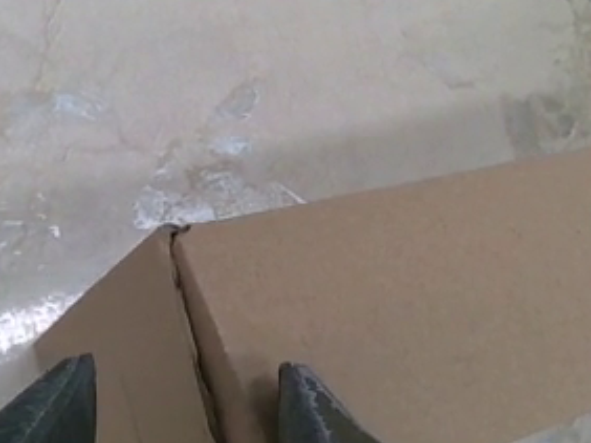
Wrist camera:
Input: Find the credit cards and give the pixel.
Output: Not visible.
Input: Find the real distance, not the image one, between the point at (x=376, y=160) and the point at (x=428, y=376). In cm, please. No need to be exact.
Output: 25
